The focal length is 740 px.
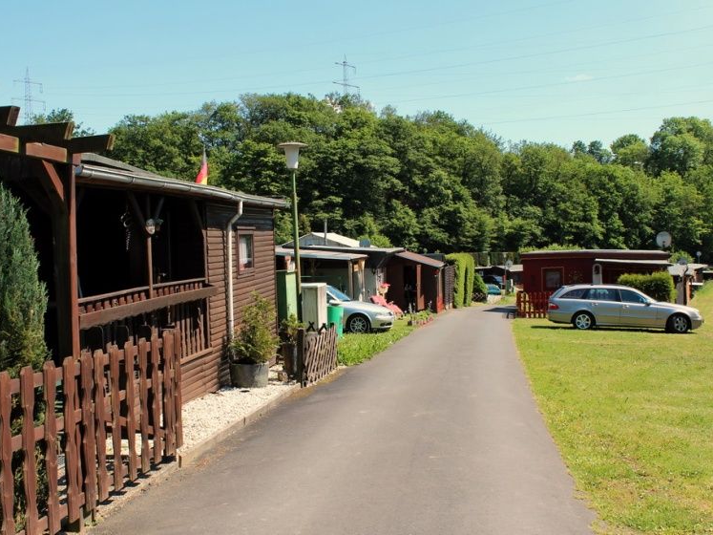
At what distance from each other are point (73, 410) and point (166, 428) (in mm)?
2029

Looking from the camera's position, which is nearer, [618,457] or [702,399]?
[618,457]

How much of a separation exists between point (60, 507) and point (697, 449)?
7.02 metres

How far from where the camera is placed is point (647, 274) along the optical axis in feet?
114

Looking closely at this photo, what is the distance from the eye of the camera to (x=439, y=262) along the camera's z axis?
38.7 m

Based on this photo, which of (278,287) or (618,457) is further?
(278,287)

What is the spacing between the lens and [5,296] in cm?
602

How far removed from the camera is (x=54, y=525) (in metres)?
5.73

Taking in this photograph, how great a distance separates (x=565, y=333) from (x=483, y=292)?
94.6 ft

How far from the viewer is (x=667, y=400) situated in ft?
40.0

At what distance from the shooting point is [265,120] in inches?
3093

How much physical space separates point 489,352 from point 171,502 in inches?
522

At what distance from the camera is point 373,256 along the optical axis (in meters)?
32.4

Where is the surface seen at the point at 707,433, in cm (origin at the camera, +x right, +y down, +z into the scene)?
(460, 217, 972)

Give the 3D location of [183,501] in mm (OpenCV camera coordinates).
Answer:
(-1623, 2192, 6934)

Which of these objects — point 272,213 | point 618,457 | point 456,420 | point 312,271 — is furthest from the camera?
point 312,271

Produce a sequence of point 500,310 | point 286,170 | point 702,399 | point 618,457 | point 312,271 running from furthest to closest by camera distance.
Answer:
1. point 286,170
2. point 500,310
3. point 312,271
4. point 702,399
5. point 618,457

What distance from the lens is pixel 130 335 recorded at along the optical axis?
10205 mm

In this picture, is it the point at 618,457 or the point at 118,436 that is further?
the point at 618,457

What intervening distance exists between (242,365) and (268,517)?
23.2ft

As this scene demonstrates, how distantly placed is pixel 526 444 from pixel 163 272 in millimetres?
6845

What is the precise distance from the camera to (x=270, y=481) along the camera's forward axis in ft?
24.6

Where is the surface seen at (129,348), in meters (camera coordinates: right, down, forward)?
(-2.20, 0.78, 7.14)
